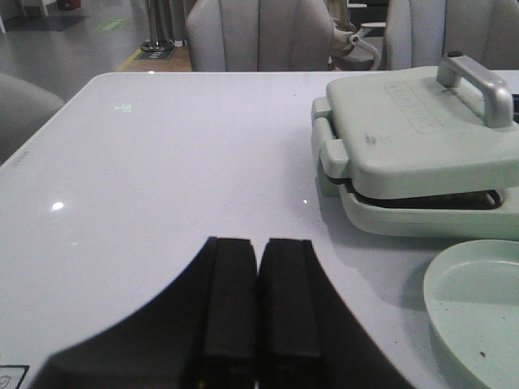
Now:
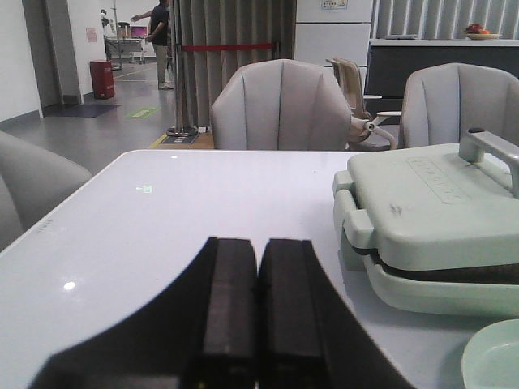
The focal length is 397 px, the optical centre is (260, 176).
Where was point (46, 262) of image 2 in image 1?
[27, 196]
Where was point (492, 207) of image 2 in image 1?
[464, 136]
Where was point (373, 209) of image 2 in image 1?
[349, 139]
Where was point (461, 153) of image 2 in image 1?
[438, 77]
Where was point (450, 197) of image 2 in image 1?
[424, 126]
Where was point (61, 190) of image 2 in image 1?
[33, 118]
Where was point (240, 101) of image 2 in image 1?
[217, 15]
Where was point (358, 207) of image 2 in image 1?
[334, 137]
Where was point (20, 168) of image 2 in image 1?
out of view
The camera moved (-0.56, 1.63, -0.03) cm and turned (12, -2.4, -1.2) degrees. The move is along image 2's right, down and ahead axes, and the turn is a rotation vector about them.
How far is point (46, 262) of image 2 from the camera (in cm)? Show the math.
Same point in image 1: (27, 196)
Lens distortion: small
With the camera's turn undone = (27, 196) rotated by (-12, 2.4, 1.2) degrees = (41, 275)
Shift in y = 275 - 262 = 13 px
Pixels from centre = 275 - 176 = 99 px
Depth = (focal length · move down - pixels from centre · move ahead) / shift = (397 · 1.63 - 99 · (-0.03)) / 13 = (647.11 - (-2.97)) / 13 = 650.08 / 13 = 50.0 cm
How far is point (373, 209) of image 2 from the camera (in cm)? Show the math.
Same point in image 1: (349, 139)
Lens distortion: small
With the camera's turn undone = (349, 139) rotated by (-12, 2.4, 1.2) degrees = (367, 225)
Shift in y = 225 - 209 = 16 px
Pixels from centre = 225 - 176 = 49 px
Depth = (focal length · move down - pixels from centre · move ahead) / shift = (397 · 1.63 - 49 · (-0.03)) / 16 = (647.11 - (-1.47)) / 16 = 648.58 / 16 = 40.5 cm
